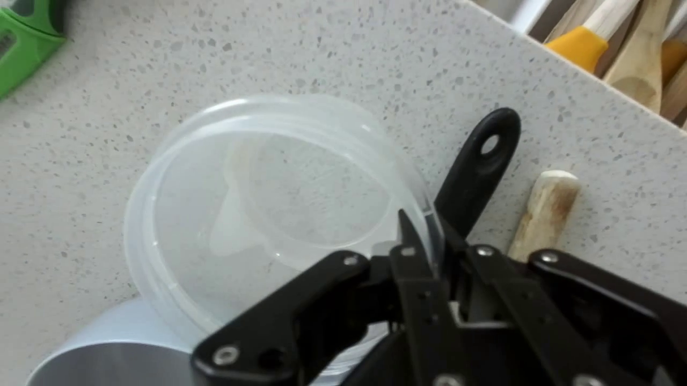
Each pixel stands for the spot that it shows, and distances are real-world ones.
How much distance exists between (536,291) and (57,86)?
0.264 m

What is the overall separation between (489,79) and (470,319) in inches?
5.63

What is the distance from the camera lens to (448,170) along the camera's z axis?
235 millimetres

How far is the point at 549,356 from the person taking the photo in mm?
75

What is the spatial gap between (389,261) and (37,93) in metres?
0.233

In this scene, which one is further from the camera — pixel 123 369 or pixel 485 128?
pixel 123 369

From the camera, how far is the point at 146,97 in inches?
8.92

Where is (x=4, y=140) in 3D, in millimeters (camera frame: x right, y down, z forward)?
(-212, -33, 243)

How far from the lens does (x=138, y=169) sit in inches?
9.74

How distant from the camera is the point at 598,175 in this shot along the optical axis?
231 millimetres

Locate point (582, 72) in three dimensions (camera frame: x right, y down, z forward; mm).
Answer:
(125, -65, 209)

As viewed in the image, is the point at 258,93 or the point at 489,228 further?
the point at 489,228

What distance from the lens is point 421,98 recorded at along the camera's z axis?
8.62 inches

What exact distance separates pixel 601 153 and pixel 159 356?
0.339m

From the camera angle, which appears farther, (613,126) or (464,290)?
(613,126)

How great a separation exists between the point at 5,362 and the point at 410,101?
0.390 meters

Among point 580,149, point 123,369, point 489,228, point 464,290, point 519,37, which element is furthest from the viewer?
point 123,369

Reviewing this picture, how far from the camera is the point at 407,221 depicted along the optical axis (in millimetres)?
152

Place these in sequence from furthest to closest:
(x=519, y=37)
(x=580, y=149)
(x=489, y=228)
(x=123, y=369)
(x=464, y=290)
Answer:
(x=123, y=369) → (x=489, y=228) → (x=580, y=149) → (x=519, y=37) → (x=464, y=290)

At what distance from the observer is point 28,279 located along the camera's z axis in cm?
29.0

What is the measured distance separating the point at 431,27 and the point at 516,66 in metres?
0.050

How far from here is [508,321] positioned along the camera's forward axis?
0.091 meters

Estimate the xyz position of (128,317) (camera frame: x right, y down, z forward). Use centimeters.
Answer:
(-13.0, 7.3, 23.4)
